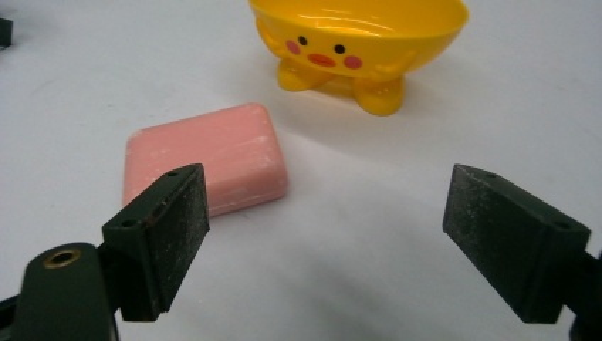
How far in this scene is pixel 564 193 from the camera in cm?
15.5

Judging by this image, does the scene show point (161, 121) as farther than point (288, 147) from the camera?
Yes

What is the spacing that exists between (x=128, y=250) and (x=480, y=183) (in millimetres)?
87

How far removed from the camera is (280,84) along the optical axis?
215mm

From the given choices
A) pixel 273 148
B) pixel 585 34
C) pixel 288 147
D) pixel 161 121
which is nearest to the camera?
pixel 273 148

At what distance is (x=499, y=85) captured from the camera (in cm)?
20.3

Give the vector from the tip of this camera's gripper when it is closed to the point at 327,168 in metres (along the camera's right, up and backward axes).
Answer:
(0.006, 0.008, -0.061)

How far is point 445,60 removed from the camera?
22.3 centimetres

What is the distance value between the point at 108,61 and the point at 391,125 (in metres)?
0.231

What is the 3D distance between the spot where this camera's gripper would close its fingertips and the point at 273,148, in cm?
4.6

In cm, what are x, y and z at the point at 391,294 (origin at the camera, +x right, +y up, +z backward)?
(3.9, -5.4, -13.3)

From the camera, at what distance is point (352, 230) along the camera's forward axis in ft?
0.495

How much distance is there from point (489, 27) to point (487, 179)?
0.722ft

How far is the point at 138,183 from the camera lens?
0.445 ft

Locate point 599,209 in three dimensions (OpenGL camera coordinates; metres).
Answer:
(0.145, -0.019, -0.149)

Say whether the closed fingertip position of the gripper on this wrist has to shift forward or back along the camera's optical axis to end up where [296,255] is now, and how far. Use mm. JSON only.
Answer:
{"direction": "forward", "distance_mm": 33}

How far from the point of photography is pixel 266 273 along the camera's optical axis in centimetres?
14.2

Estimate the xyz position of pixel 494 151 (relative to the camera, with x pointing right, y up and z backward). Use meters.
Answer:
(0.109, 0.011, -0.173)

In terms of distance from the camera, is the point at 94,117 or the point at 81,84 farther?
the point at 81,84

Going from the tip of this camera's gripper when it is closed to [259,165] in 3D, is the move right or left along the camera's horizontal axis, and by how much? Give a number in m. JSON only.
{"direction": "left", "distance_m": 0.028}

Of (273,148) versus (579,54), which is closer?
(273,148)

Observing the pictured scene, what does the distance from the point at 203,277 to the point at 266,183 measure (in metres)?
0.052

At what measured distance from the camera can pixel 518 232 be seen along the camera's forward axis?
7.1cm

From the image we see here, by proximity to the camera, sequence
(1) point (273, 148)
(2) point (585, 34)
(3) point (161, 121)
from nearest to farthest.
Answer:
1. (1) point (273, 148)
2. (3) point (161, 121)
3. (2) point (585, 34)

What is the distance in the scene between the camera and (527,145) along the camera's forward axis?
173 millimetres

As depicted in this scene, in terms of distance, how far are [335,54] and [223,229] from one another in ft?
0.350

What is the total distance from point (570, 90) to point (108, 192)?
0.290 meters
